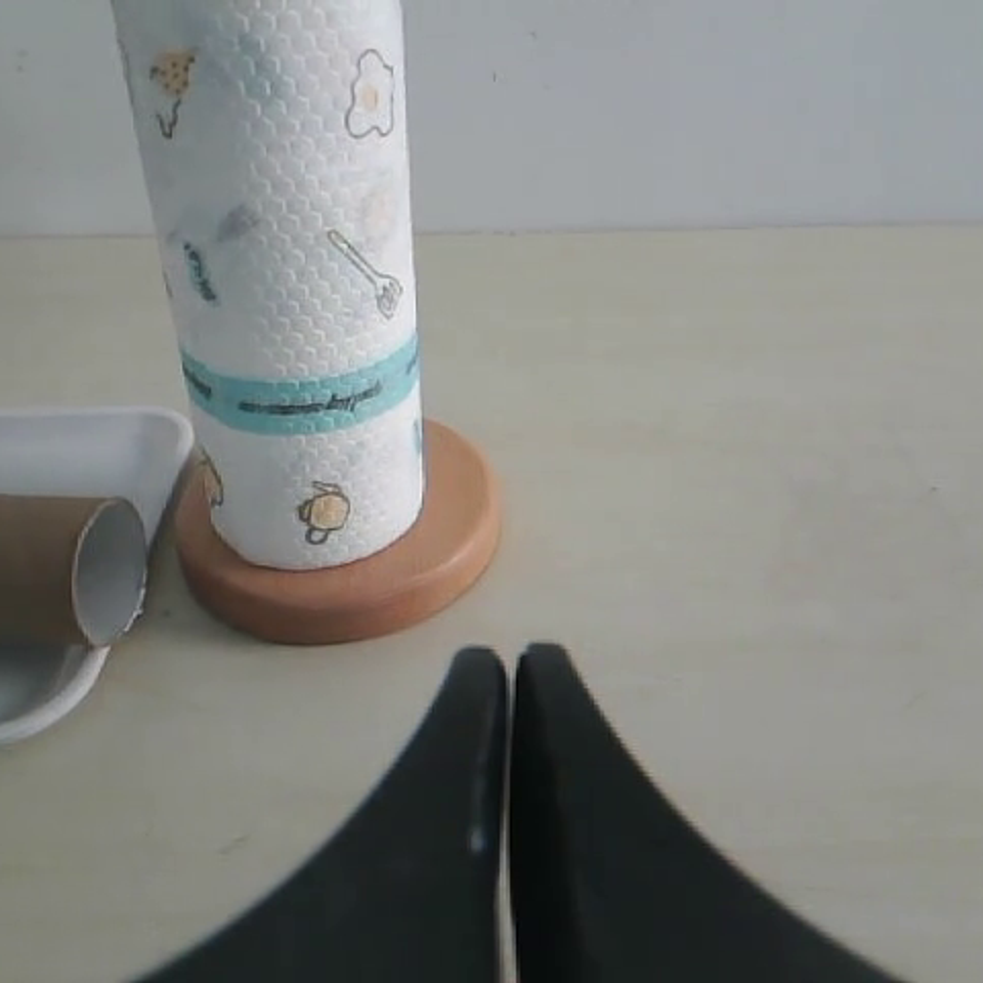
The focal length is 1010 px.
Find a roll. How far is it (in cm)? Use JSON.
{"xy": [265, 101], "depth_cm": 26.2}
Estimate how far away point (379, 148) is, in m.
0.286
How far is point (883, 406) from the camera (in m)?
0.490
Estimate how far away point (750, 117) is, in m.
0.622
